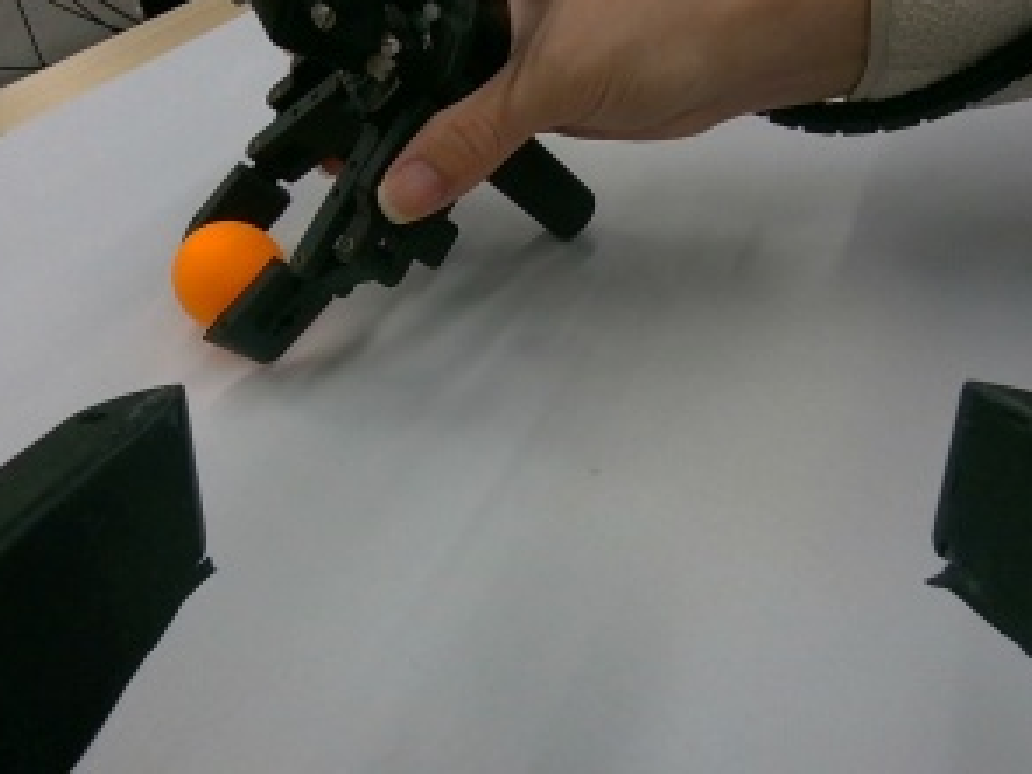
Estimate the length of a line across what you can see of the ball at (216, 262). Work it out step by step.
True size: about 3.8 cm
Endpoints: (178, 299), (257, 225)
Size in the image = sqrt((257 - 178)^2 + (299 - 225)^2) = 108 px
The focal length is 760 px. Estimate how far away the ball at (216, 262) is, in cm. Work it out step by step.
Distance from the camera = focal length * true size / size in the image = 760 * 3.8 / 108 = 26.7 cm
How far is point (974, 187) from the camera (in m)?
0.350
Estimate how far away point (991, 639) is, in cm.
19.9
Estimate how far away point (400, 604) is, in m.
0.210
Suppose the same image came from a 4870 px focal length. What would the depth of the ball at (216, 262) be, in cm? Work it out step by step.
Distance from the camera = focal length * true size / size in the image = 4870 * 3.8 / 108 = 171.4 cm
